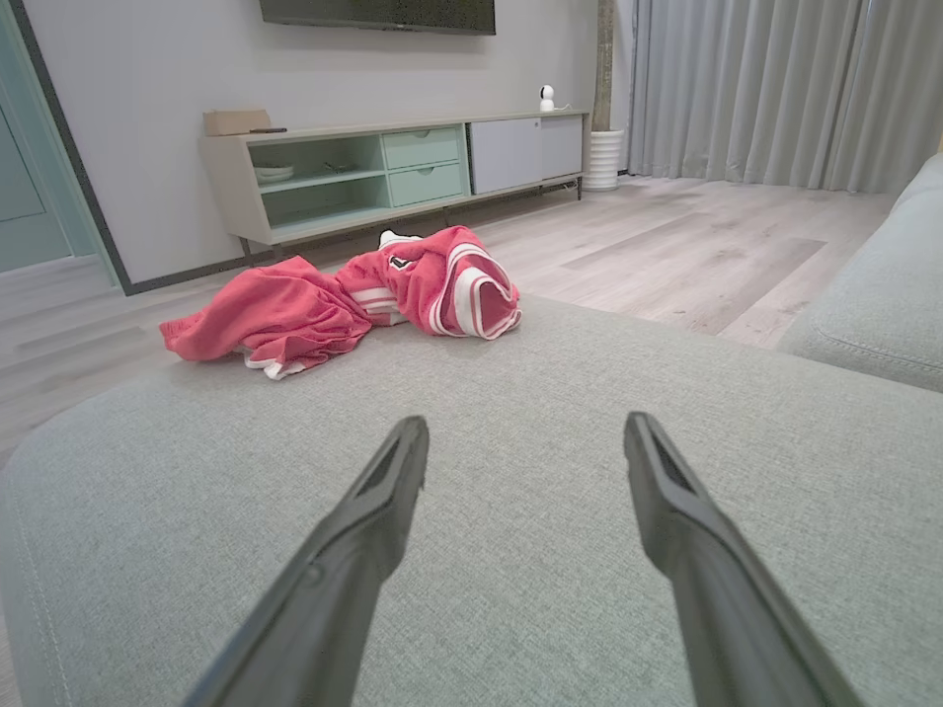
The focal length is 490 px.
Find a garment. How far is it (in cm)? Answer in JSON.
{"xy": [283, 315], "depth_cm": 38.3}
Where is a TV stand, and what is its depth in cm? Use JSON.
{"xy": [384, 172], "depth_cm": 203.0}
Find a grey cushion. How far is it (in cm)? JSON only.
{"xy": [941, 515], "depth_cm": 21.7}
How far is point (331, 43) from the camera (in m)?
2.029
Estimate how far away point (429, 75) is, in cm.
240.0
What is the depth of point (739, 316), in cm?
138.0
